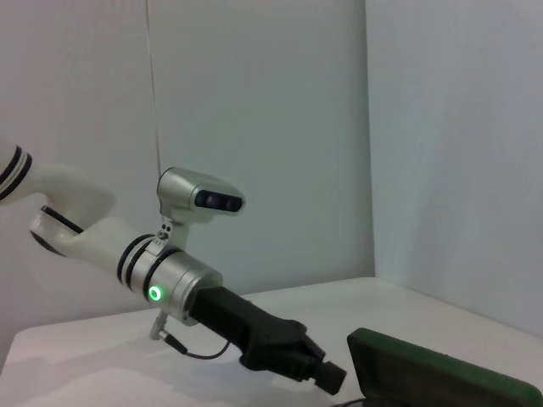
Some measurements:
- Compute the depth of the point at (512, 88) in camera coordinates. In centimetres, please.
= 61.0
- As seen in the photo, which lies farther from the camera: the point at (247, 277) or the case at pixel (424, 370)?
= point at (247, 277)
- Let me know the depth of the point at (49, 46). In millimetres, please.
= 720
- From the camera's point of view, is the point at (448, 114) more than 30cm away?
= Yep
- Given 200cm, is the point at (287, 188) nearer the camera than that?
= Yep
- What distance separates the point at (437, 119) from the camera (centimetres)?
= 73.1
